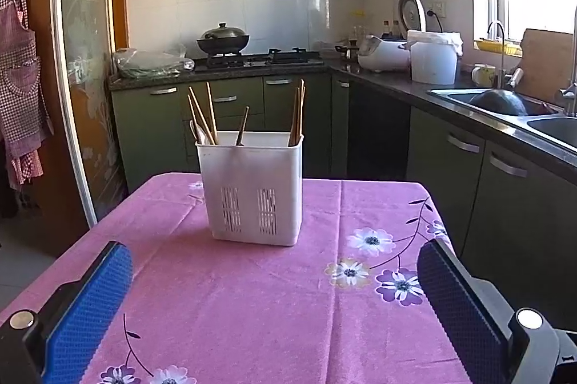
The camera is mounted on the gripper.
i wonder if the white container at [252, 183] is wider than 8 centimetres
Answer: yes
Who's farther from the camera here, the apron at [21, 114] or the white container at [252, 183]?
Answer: I'd go with the apron.
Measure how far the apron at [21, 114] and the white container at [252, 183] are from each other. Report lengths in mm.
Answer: About 1247 millimetres.
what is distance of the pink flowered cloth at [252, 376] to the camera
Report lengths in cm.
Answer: About 29.0 centimetres.
